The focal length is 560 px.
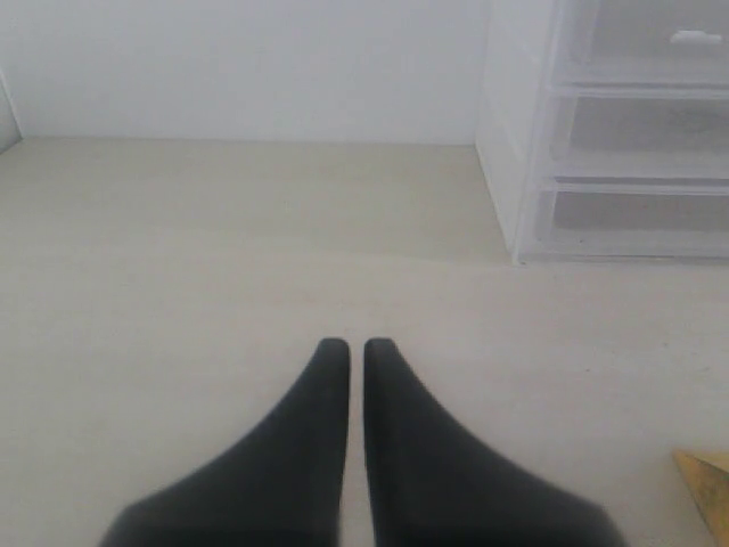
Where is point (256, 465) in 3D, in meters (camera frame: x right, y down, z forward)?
(-0.013, 0.026, 0.068)

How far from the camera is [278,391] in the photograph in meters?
0.354

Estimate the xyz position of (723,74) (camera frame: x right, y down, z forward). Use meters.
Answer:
(0.246, -0.118, 0.386)

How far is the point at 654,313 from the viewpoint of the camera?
41.6 cm

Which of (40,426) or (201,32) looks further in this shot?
(201,32)

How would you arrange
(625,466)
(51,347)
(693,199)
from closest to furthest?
(625,466) < (51,347) < (693,199)

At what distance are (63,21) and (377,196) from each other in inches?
15.96

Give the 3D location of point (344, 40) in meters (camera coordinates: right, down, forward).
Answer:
(-0.020, -0.229, 0.621)

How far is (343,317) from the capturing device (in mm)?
414

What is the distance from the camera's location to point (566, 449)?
31.8 centimetres

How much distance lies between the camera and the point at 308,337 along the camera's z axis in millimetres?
395

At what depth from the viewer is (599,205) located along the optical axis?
0.453m

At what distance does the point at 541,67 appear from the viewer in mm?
402

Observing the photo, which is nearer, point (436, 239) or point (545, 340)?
point (545, 340)

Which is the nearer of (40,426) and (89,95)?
(40,426)

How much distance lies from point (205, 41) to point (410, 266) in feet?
1.196

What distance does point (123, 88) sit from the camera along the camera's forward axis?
0.669 metres

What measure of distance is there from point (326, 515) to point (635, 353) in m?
0.377

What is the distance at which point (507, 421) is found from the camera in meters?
0.335

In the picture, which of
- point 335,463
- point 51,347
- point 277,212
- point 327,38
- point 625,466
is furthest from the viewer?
point 327,38

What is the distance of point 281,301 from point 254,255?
0.230ft

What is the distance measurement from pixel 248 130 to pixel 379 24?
0.662 feet

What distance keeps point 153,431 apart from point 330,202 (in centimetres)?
29.4
